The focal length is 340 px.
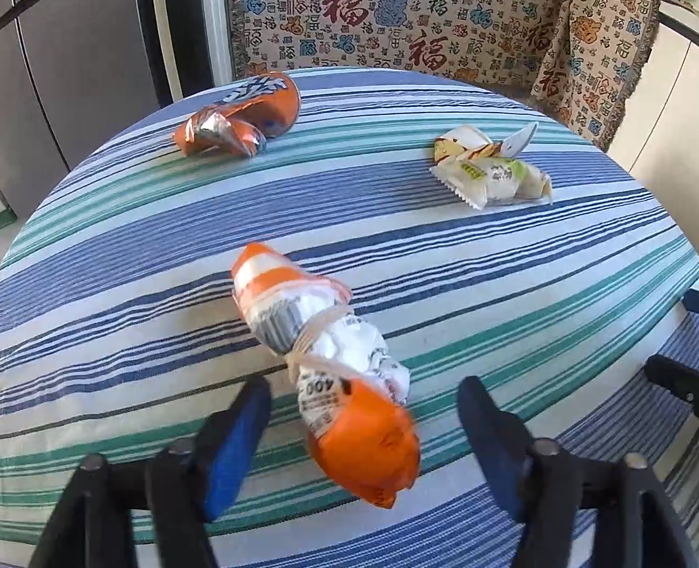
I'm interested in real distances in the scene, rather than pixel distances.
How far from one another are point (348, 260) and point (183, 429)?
0.110 m

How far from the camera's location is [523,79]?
2.746 ft

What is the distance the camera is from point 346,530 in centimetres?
9.6

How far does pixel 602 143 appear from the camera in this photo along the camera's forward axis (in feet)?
2.288

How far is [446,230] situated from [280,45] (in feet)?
2.666

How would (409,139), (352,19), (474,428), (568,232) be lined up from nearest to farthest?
(474,428)
(568,232)
(409,139)
(352,19)

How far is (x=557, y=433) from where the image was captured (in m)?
0.117

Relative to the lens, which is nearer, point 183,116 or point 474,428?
point 474,428

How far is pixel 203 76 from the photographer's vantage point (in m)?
0.666

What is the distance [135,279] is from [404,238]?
149mm

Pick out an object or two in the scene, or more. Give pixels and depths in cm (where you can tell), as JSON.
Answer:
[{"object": "patterned throw", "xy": [396, 0], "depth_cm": 61.7}, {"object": "grey fridge", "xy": [43, 49]}, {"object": "round striped table", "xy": [97, 250], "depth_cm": 16.8}, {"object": "orange crushed bag", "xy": [237, 117], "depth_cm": 17.4}, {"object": "crumpled orange-and-white wrapper", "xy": [325, 359]}, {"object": "beige snack wrapper", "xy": [494, 166], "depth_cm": 17.6}]

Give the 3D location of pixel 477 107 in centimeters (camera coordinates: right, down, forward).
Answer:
(13.6, -19.1, 30.5)

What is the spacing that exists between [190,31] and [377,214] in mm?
777

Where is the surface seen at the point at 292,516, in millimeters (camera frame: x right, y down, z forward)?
(-21, 83, 98)

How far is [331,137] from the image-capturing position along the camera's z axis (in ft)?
0.781

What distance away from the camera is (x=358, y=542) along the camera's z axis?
0.093m

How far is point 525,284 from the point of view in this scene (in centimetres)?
16.4

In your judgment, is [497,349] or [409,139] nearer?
[497,349]
